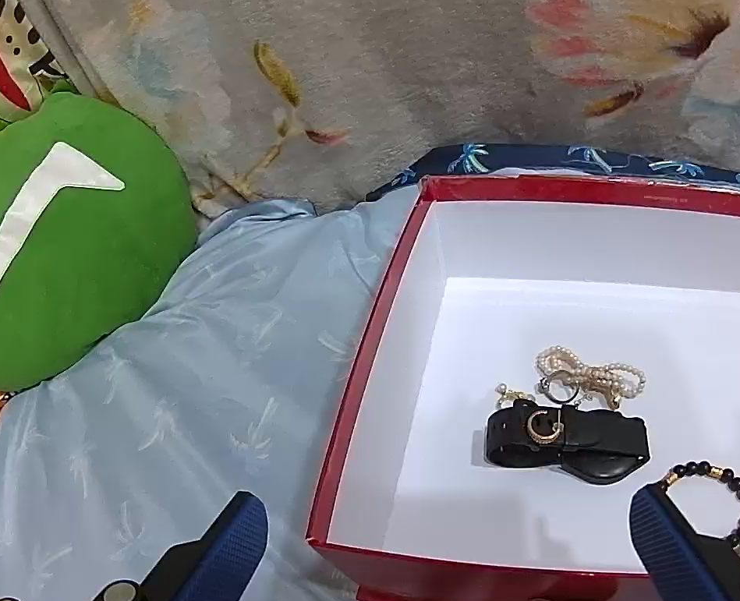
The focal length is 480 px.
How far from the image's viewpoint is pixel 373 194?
465 mm

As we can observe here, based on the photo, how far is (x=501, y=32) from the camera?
327 mm

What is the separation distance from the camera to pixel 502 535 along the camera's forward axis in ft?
0.730

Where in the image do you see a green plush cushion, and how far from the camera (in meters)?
(47, 247), 0.406 meters

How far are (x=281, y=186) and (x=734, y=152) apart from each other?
0.459 metres

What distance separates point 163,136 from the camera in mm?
487

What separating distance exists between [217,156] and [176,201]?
6.9 cm

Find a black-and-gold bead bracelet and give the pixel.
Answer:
[718, 485]

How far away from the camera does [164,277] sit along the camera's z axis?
497 mm

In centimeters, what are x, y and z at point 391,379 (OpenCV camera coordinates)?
(1.2, 4.2, 25.7)

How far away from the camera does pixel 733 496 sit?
193 millimetres

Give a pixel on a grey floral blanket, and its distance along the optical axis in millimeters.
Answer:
(445,5), 319 millimeters

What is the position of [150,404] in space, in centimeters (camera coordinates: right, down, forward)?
(-18.1, 7.9, 35.5)

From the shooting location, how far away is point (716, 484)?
20.2 centimetres

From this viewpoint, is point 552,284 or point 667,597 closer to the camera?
point 667,597

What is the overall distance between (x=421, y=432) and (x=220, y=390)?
16.1 centimetres

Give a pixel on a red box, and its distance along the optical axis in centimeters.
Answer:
[359, 395], 21.5 centimeters

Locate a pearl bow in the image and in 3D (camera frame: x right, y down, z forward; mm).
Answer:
(593, 376), at (133, 44, 263)

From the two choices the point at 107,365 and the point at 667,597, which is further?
the point at 107,365

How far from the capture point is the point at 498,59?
13.74 inches

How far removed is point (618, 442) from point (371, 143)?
0.339 m
